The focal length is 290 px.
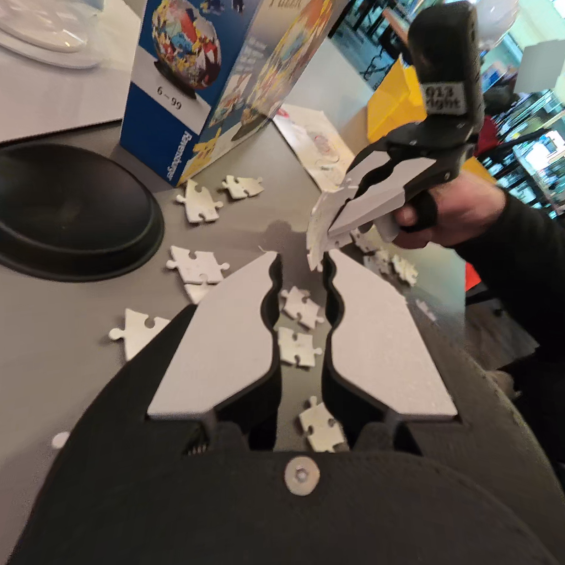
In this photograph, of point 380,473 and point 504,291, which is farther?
point 504,291

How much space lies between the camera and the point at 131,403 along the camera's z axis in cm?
6.7

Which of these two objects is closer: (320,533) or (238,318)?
(320,533)

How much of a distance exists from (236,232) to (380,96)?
52.2 cm

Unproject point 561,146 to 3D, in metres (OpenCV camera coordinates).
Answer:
(4.407, -2.149, 4.157)

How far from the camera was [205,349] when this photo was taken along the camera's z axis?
0.261 ft

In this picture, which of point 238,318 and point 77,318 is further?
point 77,318

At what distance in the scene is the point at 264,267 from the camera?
0.369 ft

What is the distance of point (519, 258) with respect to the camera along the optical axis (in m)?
0.277

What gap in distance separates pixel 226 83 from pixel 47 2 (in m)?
0.178

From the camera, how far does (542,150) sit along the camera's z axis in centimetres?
414.5

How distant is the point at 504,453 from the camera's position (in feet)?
0.175

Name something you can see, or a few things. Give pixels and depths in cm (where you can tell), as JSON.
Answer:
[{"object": "puzzle box", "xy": [220, 46], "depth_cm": 14.5}, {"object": "paper sheet", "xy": [316, 142], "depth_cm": 38.8}, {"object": "black ball stand", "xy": [54, 209], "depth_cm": 15.3}, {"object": "clear dish", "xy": [17, 17]}]

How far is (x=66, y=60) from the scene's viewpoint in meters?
0.207

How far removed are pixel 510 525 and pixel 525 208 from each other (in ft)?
1.071

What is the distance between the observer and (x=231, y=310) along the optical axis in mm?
92

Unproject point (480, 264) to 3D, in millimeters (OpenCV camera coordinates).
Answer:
(221, -20, 304)

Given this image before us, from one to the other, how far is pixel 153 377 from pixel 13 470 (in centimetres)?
9.3
